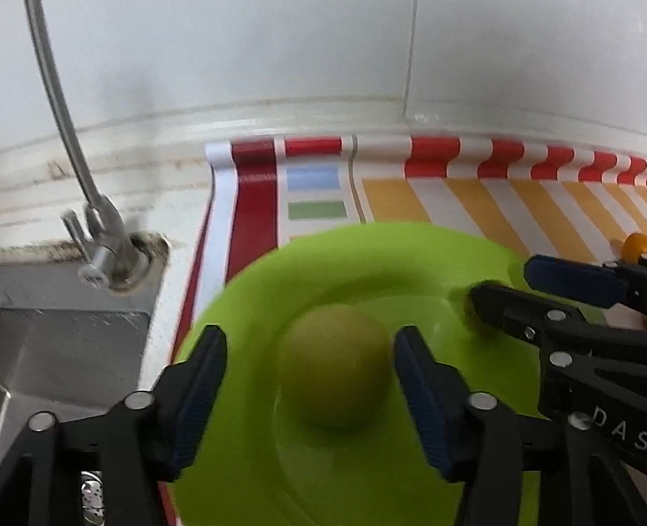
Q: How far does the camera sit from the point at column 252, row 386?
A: 0.145 m.
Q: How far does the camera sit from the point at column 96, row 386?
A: 0.169 m.
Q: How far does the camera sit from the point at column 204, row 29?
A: 0.195 m.
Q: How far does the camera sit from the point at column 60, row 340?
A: 0.186 m.
